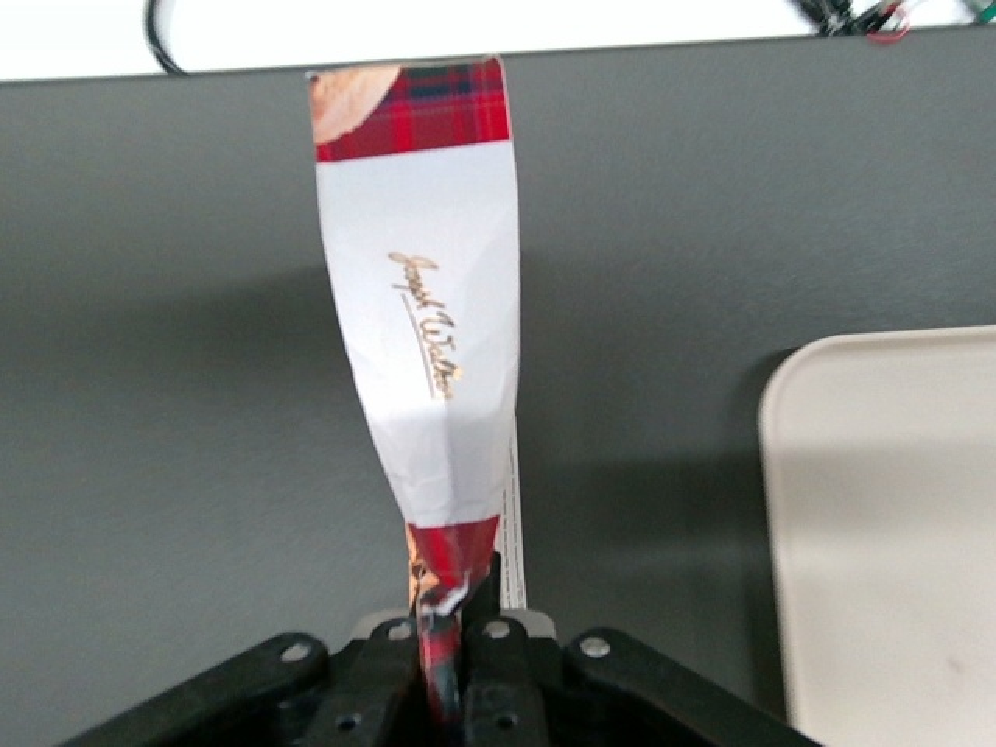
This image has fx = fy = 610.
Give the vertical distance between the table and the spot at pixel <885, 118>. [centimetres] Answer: about 0.0cm
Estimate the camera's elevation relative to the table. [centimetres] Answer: about 24.6cm
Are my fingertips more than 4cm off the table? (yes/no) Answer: yes
